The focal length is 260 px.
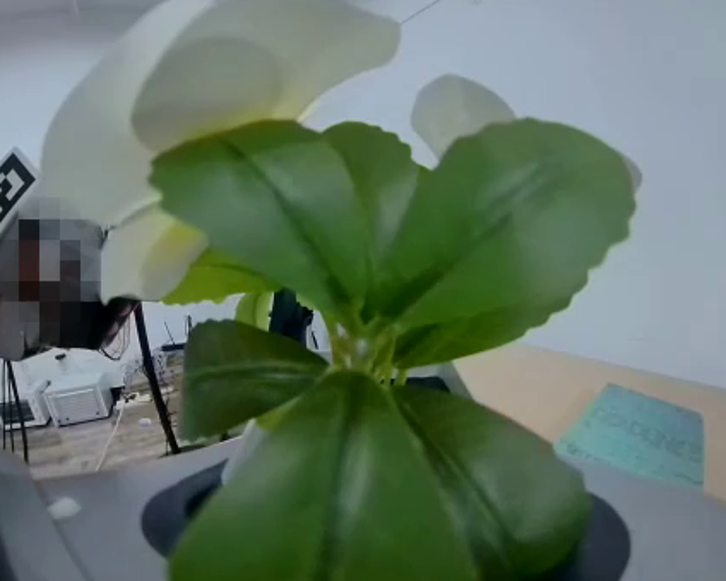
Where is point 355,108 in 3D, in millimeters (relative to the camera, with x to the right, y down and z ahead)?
(-46, -931, 1209)

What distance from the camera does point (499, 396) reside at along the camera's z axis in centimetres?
37.4

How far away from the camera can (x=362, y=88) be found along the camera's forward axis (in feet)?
3.79

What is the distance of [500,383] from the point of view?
16.66 inches

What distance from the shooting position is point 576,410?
303mm

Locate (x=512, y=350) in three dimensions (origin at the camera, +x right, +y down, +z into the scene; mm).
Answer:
(384, 148, 592)

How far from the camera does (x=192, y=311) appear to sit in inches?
69.20

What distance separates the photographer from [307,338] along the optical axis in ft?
4.08

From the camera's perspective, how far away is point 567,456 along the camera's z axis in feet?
0.60

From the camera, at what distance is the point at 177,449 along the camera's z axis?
87.9 cm

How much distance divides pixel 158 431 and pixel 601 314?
6.802ft

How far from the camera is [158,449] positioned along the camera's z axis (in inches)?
42.18

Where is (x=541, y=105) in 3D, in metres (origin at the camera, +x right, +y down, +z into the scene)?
(0.492, -0.539, 0.568)
